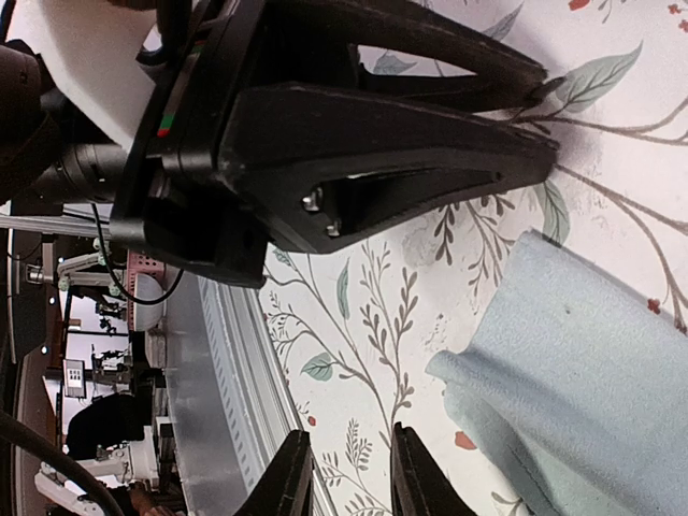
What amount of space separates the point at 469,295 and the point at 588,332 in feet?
0.14

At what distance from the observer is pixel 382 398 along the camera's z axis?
14.4cm

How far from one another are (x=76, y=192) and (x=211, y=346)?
0.27 meters

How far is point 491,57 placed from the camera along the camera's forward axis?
8.5 cm

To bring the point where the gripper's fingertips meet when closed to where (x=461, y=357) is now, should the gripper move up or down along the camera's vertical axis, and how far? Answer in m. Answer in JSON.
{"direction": "up", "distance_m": 0.020}

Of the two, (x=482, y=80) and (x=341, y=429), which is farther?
(x=341, y=429)

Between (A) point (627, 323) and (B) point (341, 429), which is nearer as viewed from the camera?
(A) point (627, 323)

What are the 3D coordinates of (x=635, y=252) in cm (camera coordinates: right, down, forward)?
(7.2, -0.1, 7.2)

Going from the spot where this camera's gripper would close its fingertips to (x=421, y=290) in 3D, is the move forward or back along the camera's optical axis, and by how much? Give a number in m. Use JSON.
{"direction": "forward", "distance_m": 0.040}

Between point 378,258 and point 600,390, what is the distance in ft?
0.33

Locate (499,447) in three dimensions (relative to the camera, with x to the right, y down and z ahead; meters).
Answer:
(0.048, 0.060, 0.096)

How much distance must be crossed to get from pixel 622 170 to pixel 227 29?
10.7 cm

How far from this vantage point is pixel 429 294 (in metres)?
0.13

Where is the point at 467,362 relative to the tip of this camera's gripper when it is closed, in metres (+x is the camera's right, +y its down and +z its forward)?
(0.037, -0.019, 0.015)

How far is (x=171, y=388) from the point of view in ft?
1.94

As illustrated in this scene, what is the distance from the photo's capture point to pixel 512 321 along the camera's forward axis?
101mm

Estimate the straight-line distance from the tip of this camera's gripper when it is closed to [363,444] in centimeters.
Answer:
6.6

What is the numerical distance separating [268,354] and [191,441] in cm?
32.7

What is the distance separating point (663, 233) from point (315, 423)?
0.18 metres

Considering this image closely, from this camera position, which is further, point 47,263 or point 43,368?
point 43,368

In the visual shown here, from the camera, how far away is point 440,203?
100mm

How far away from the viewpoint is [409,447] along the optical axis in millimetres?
79

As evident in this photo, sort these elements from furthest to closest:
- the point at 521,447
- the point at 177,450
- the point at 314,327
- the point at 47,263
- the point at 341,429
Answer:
the point at 47,263
the point at 177,450
the point at 314,327
the point at 341,429
the point at 521,447

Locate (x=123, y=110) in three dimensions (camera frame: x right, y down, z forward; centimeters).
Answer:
(-5.2, -3.4, 7.0)

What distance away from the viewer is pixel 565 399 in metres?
0.08

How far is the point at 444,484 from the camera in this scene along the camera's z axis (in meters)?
0.06

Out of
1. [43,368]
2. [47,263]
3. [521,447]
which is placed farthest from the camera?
[43,368]
